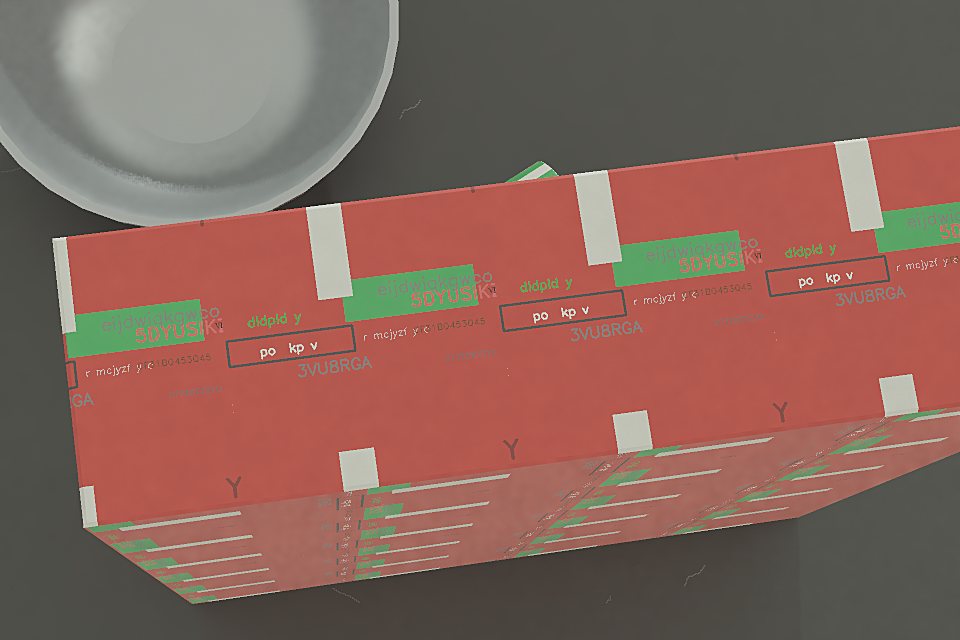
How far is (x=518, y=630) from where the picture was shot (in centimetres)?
64.3

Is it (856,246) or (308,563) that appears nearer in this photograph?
(856,246)

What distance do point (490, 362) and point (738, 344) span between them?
4.9 centimetres

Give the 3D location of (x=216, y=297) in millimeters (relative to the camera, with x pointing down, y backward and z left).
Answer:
(-4, -373, 50)

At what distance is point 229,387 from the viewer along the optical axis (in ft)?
1.212

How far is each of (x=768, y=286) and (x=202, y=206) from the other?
0.300m

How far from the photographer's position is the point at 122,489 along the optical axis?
0.364m

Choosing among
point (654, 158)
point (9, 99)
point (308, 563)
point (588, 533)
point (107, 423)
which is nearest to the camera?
point (107, 423)

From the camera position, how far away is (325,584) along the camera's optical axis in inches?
25.11

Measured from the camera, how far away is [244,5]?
67.4 cm

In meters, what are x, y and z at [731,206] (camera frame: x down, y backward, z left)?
(-0.022, -0.384, -0.050)

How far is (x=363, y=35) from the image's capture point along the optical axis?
0.649 metres

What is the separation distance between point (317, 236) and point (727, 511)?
0.780 ft

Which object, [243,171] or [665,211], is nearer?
[665,211]

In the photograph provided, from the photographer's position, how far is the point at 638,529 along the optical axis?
1.960 ft

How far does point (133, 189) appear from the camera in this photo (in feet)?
2.114

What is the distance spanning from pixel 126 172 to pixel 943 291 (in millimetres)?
343
